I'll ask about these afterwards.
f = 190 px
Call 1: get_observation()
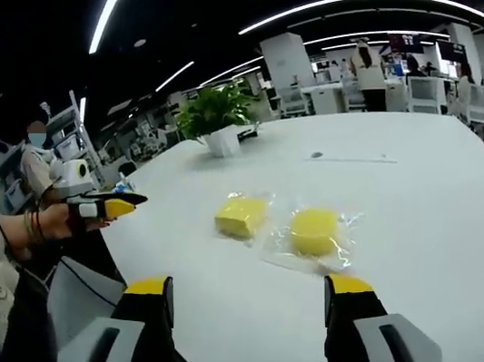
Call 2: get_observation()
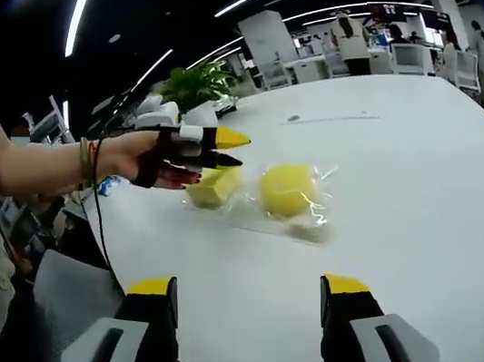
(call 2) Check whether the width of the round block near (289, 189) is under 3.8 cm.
No
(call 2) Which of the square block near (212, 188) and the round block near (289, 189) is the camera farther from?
Given the square block near (212, 188) and the round block near (289, 189), the farther one from the lens is the square block.
